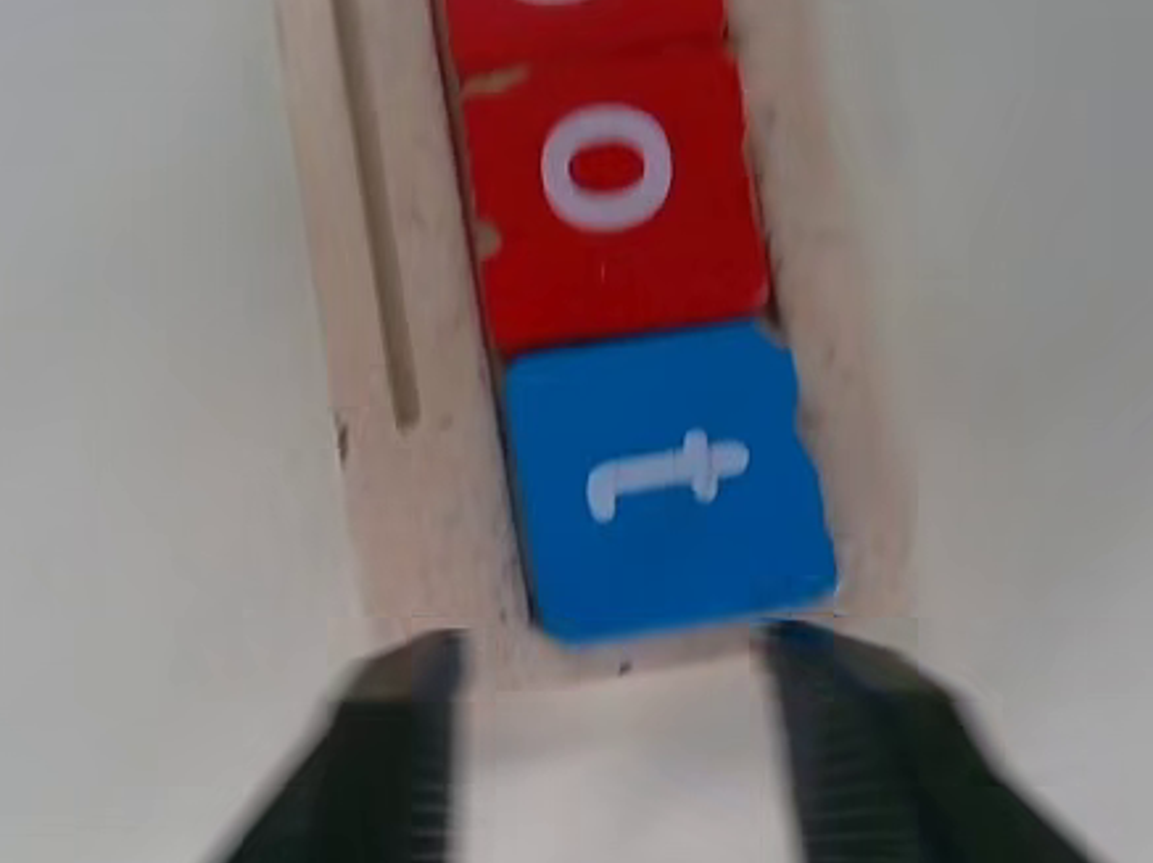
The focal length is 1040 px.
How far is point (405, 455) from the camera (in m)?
0.12
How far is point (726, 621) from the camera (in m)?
0.11
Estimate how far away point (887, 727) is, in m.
0.07
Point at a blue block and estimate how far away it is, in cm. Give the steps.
Pixel: (666, 476)
Edge pixels: (518, 505), (807, 458)
Size in pixels = sqrt((807 - 518)^2 + (505 - 458)^2) = 293 px
Real size: about 3.2 cm
Depth = focal length * real size / size in pixels = 1040 * 3.2 / 293 = 11.4 cm
